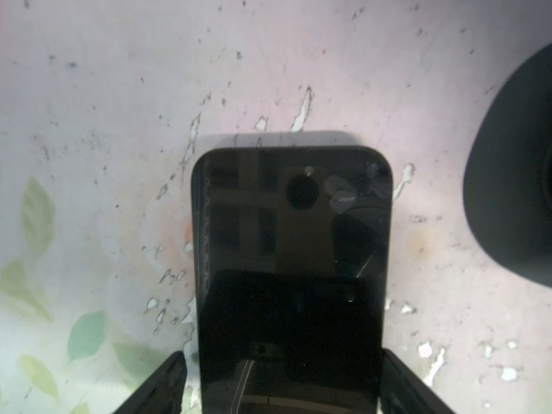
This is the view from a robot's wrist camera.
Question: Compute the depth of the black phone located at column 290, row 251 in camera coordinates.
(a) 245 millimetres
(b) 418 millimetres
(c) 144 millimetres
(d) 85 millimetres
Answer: d

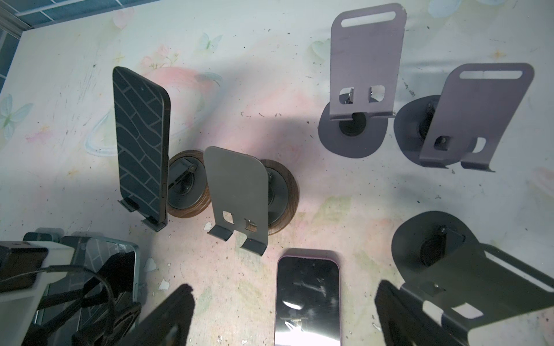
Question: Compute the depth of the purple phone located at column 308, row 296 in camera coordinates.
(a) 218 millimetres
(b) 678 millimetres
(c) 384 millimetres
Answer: a

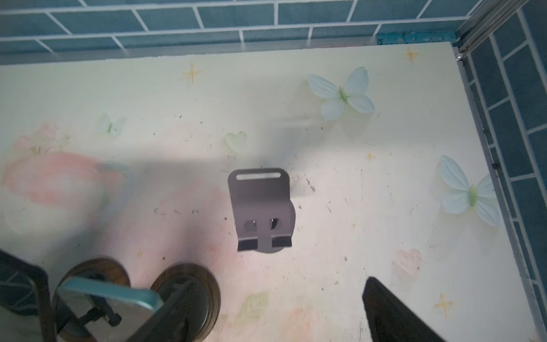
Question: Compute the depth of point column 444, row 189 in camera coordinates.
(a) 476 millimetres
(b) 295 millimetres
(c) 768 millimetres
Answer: b

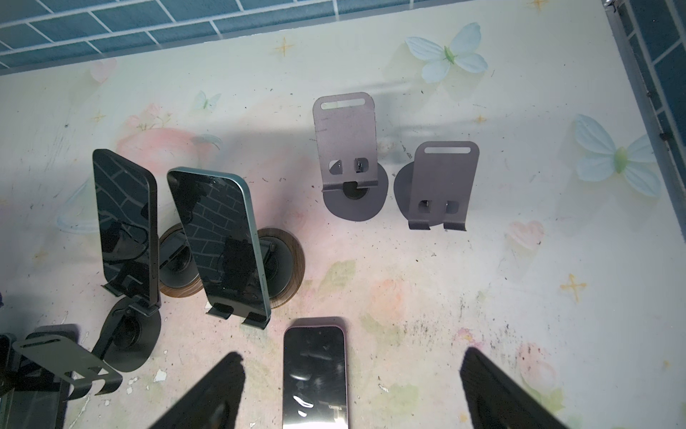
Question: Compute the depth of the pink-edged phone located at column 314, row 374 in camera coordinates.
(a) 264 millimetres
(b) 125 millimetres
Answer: a

